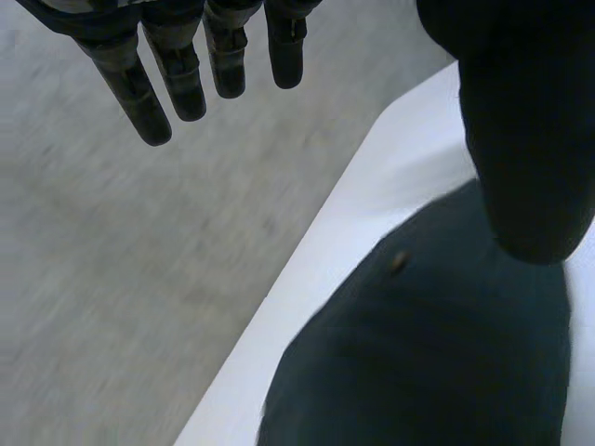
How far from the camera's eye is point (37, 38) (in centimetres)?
57.0

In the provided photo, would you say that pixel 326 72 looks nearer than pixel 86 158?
No

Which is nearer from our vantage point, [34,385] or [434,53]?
[34,385]

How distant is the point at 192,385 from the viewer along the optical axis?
1.957ft

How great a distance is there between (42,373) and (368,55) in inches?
36.01

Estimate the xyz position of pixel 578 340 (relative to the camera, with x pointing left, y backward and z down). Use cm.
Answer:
(-17.2, -22.1, 7.0)

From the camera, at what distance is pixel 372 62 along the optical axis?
902 millimetres

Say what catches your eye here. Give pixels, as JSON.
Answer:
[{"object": "cloth", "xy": [437, 353]}]

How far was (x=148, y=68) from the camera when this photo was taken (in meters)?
0.643

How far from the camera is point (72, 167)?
1.852ft

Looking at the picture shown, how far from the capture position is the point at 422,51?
3.263 ft

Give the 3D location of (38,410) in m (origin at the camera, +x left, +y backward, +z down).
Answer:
(0.357, -0.498, 0.254)

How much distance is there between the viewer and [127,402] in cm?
54.9

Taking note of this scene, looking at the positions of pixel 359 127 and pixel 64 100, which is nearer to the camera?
pixel 64 100

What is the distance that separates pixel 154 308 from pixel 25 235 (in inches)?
8.36

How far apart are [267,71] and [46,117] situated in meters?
0.410

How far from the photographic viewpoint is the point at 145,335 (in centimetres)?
57.5

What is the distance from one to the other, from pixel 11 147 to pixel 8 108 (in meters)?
0.060
